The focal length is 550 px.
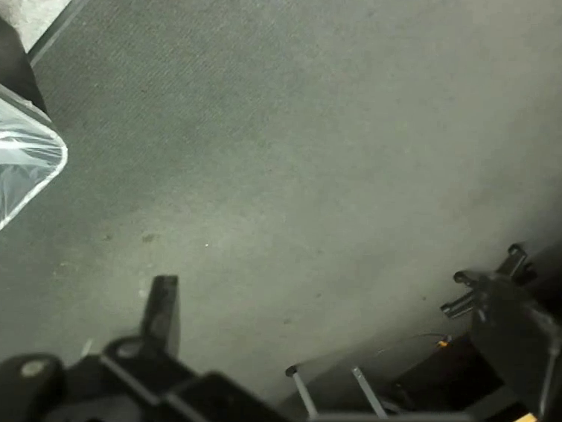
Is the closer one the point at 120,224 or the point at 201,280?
the point at 120,224

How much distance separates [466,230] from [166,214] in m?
1.655

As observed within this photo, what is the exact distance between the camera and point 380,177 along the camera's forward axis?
7.827 ft

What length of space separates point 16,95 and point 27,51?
47.8 cm

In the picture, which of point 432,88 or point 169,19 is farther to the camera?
point 432,88

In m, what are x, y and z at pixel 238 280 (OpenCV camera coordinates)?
(-0.199, 0.323, 2.517)

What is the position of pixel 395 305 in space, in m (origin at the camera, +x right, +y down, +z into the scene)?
(0.651, 0.544, 3.225)

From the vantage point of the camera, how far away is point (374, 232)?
8.709 ft

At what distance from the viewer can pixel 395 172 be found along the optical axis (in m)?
2.409

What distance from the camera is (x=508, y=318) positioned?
0.148m

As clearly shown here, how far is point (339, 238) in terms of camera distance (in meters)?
2.581

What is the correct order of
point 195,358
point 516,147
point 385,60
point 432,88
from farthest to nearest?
1. point 195,358
2. point 516,147
3. point 432,88
4. point 385,60

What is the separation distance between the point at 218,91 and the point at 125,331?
1.288m

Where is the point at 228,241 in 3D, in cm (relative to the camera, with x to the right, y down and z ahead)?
(-22.3, 13.1, 229.9)

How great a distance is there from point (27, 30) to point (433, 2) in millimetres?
1276

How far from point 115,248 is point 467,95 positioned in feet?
4.930

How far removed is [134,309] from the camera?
7.799ft

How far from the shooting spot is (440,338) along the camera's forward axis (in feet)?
12.298

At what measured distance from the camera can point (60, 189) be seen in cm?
177.5

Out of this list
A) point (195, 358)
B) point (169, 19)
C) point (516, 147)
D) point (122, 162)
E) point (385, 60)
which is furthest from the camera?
point (195, 358)

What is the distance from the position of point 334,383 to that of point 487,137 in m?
1.958

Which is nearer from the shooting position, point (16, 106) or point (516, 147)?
point (16, 106)

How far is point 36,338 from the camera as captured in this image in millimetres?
2260
